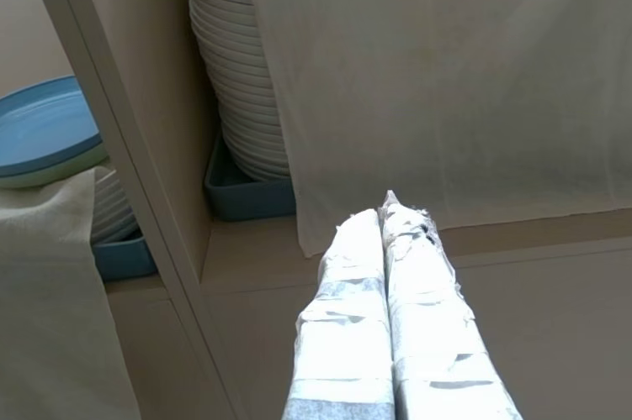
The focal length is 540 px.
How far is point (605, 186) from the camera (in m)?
0.491
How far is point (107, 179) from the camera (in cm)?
48.3
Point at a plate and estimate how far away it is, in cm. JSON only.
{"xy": [29, 131], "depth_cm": 56.3}
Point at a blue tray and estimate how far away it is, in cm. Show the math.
Location: (123, 257)
Opposite edges: (97, 269), (148, 250)
Size in the image = √((148 - 97)² + (269 - 250)²) = 54 px
Actual size ≈ 5.0 cm
Distance = focal length × actual size / size in the image = 540 × 5.0 / 54 = 50.0 cm
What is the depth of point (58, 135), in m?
0.546
